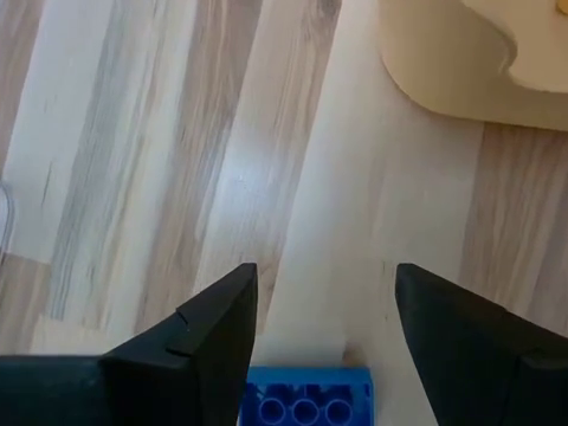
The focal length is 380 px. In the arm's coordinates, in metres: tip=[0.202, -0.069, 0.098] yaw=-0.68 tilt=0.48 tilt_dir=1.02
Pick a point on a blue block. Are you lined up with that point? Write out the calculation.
Blue block: pixel (305, 397)
Where the gripper would land: (320, 275)
Error right in the image ≈ -0.008 m
Error up in the image ≈ -0.059 m
Image right, in the arm's axes = (cos(yaw), sin(yaw)) = (cos(-0.68), sin(-0.68)) = (0.778, -0.629)
Image up, in the arm's axes = (-sin(yaw), cos(yaw)) = (0.629, 0.778)
Move = error right × image right + error up × image up = -0.008 × (0.778, -0.629) + (-0.059) × (0.629, 0.778) = (-0.043, -0.041) m
Target = tip + move = (0.202, -0.069) + (-0.043, -0.041) = (0.159, -0.110) m
Distance to move = √((-0.043)² + (-0.041)²) = 0.059 m
Lined up (within 0.02 m)? 0.059 ≥ 0.02, so no
